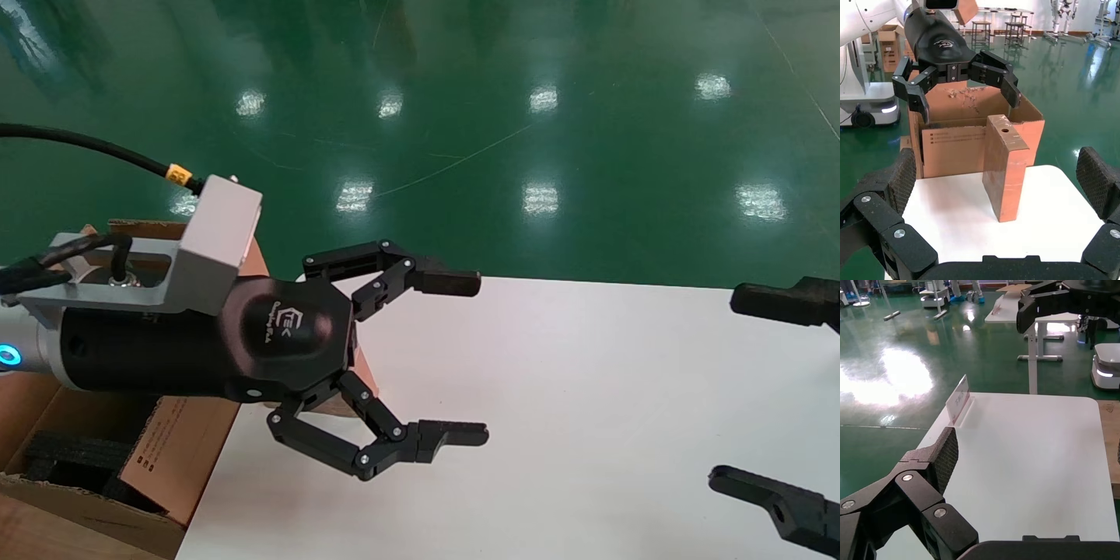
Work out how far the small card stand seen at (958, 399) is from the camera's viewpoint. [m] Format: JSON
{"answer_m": 0.92}
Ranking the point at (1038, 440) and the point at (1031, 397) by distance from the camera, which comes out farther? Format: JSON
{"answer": "point at (1031, 397)"}
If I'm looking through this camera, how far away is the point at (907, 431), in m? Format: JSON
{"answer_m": 2.25}
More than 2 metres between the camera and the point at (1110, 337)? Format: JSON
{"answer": true}
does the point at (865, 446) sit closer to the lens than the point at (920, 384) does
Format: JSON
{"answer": true}
